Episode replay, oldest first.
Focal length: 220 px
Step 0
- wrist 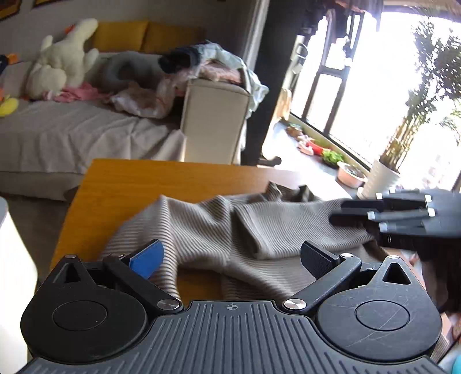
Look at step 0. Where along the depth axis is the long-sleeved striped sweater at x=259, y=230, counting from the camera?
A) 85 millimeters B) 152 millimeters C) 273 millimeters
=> C)
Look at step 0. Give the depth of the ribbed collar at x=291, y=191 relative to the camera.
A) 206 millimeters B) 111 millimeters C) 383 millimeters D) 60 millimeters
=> C)
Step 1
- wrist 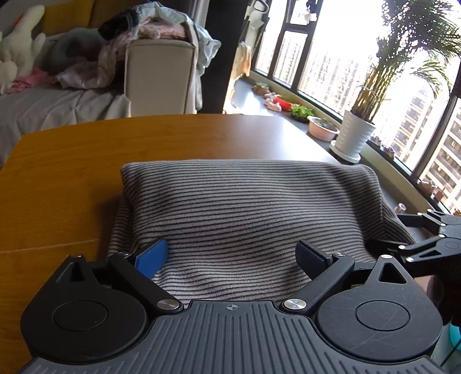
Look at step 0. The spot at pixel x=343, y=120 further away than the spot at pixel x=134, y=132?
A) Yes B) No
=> A)
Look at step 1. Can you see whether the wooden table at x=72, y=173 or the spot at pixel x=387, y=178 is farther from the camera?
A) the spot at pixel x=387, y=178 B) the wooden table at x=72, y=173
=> A)
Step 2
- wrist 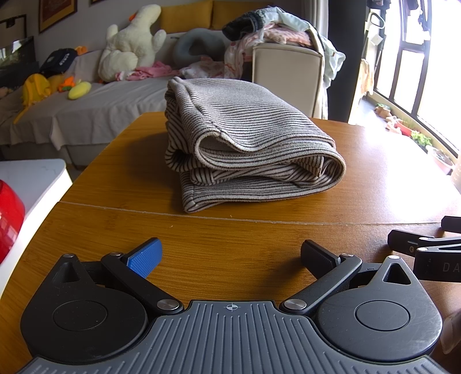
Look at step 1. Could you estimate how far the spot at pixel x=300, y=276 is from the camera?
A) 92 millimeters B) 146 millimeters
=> B)
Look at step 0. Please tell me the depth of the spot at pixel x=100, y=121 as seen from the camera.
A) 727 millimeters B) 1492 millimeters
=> A)
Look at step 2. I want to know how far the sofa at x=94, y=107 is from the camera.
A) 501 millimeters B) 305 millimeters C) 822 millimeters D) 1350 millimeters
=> C)
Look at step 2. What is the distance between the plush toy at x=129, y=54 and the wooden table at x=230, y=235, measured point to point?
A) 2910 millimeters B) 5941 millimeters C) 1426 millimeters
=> C)
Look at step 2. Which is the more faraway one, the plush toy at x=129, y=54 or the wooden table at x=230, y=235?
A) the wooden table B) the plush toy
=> B)
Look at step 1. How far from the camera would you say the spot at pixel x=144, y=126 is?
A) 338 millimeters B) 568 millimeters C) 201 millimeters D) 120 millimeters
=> A)
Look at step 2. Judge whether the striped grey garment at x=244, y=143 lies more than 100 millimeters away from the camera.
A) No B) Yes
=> B)
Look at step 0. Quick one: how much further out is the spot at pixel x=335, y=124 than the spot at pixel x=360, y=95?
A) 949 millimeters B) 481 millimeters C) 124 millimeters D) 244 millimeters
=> B)
